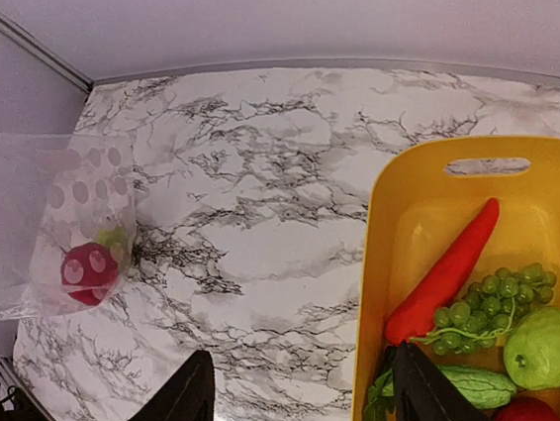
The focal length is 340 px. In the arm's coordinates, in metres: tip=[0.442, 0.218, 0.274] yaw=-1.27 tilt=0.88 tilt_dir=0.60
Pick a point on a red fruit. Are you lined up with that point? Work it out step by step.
Red fruit: pixel (527, 414)
Going straight down, the gripper lands at: (376, 335)
Offset right in the picture ~ 0.134 m
Offset up in the picture ~ -0.092 m
Picture right, in the arm's axes = (cos(yaw), sin(yaw)) = (cos(-1.27), sin(-1.27)) = (0.296, -0.955)
Picture up, in the arm's axes = (-sin(yaw), cos(yaw)) = (0.955, 0.296)
Move = offset right * picture right + offset up * picture up = 0.134 * (0.296, -0.955) + (-0.092) * (0.955, 0.296) = (-0.048, -0.155) m
New position = tip + move = (0.442, 0.218) + (-0.048, -0.155) = (0.394, 0.063) m
Distance to move = sqrt((-0.048)**2 + (-0.155)**2) = 0.162 m
Lined up (within 0.02 m)? 0.162 >= 0.02, so no
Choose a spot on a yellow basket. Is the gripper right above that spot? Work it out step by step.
Yellow basket: pixel (558, 221)
Going straight down, the gripper lands at: (376, 335)
Offset right in the picture ~ 0.196 m
Offset up in the picture ~ 0.085 m
Picture right, in the arm's axes = (cos(yaw), sin(yaw)) = (cos(-1.27), sin(-1.27)) = (0.296, -0.955)
Picture up, in the arm's axes = (-sin(yaw), cos(yaw)) = (0.955, 0.296)
Move = offset right * picture right + offset up * picture up = 0.196 * (0.296, -0.955) + 0.085 * (0.955, 0.296) = (0.139, -0.162) m
New position = tip + move = (0.442, 0.218) + (0.139, -0.162) = (0.581, 0.056) m
Distance to move = sqrt(0.139**2 + (-0.162)**2) = 0.213 m
Lined up (within 0.02 m)? 0.213 >= 0.02, so no
